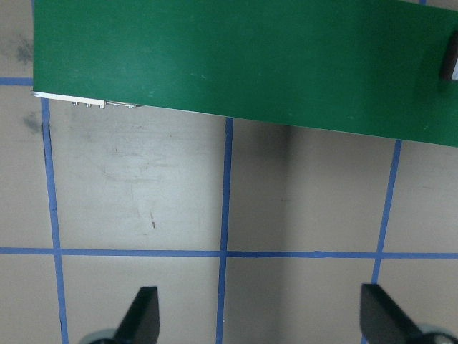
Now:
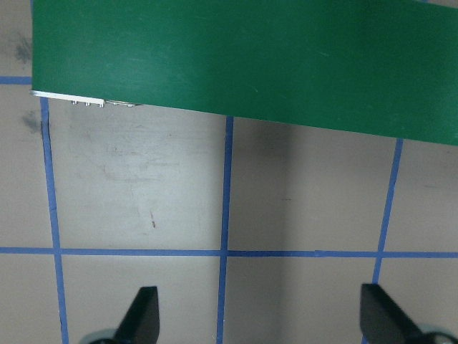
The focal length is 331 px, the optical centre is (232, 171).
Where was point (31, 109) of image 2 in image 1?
[32, 110]
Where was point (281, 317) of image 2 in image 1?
[281, 317]
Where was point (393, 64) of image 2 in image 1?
[391, 66]
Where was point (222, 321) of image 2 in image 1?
[222, 321]
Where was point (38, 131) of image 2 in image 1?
[39, 132]
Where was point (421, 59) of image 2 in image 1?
[419, 61]
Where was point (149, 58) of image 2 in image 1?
[149, 59]
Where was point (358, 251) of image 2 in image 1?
[358, 251]
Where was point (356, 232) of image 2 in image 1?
[355, 233]
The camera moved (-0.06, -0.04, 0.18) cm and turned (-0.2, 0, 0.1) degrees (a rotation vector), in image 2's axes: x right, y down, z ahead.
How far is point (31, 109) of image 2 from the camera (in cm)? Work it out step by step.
Same point in image 1: (32, 110)
Lens distortion: small
Corrected for the turn = (32, 110) rotated by (0.2, 0, -0.1) degrees = (32, 109)
Shift in x = 32 - 31 = 1 px, too small to triangulate
Depth ≈ 43.2 cm
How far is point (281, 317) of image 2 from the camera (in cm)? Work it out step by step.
Same point in image 1: (281, 317)
Lens distortion: small
Corrected for the turn = (281, 317) rotated by (0.2, 0, -0.1) degrees = (281, 316)
Shift in y = 316 - 317 = -1 px, too small to triangulate
Depth ≈ 53.4 cm
